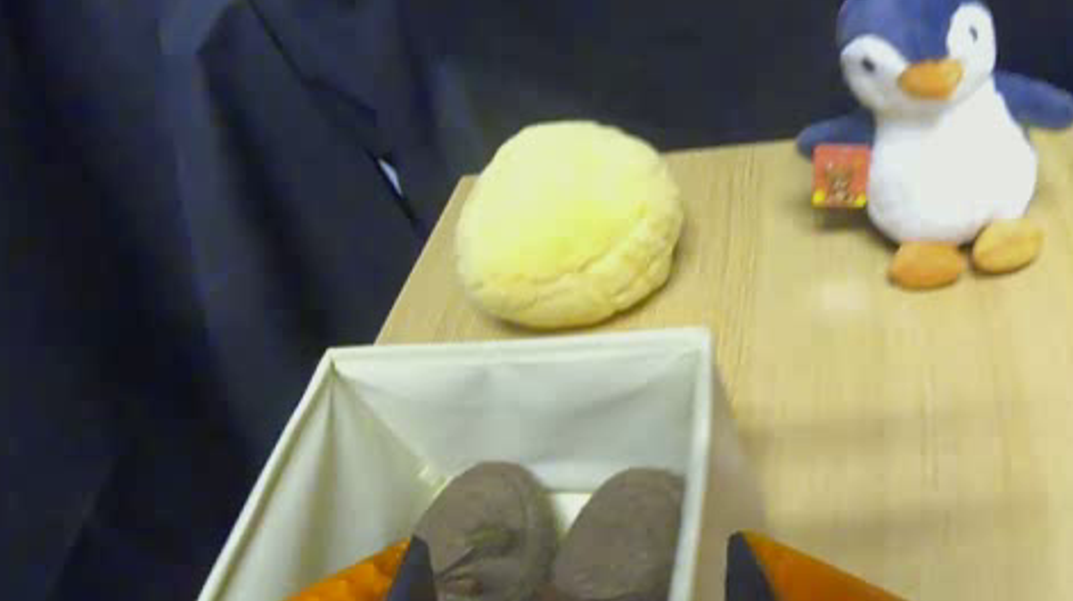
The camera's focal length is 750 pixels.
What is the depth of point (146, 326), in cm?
74.5
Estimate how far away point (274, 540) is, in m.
0.286
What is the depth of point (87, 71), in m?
0.672
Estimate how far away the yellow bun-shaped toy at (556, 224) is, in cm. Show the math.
Physical size: about 15.1 cm
Edge pixels: (456, 224), (682, 224)
Size in pixels = 682 - 456 = 226 px
Depth = focal length * physical size / size in pixels = 750 * 15.1 / 226 = 50.1 cm
